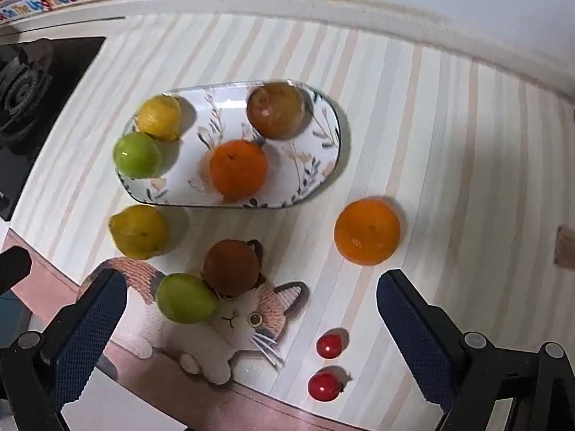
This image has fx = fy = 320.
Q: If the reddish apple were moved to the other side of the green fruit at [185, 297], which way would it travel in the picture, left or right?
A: Left
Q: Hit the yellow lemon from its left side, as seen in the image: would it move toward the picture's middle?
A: Yes
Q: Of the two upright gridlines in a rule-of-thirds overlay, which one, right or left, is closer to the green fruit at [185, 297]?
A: Left
